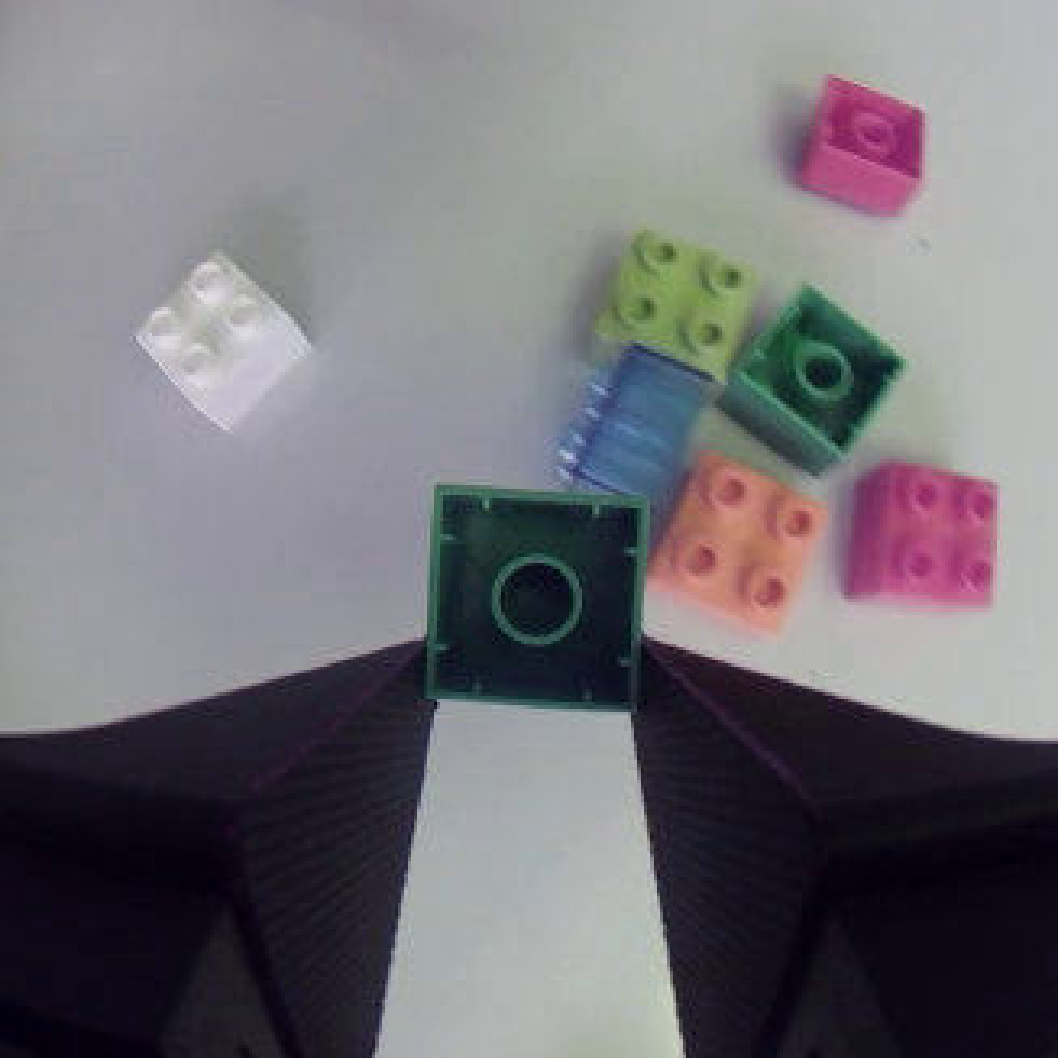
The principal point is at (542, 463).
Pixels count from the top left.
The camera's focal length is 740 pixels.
- Give the dark green square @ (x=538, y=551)'s coordinates in the camera frame, in centimetres, with axes x right, y up, z backward.
= (-0.1, -1.3, -10.8)
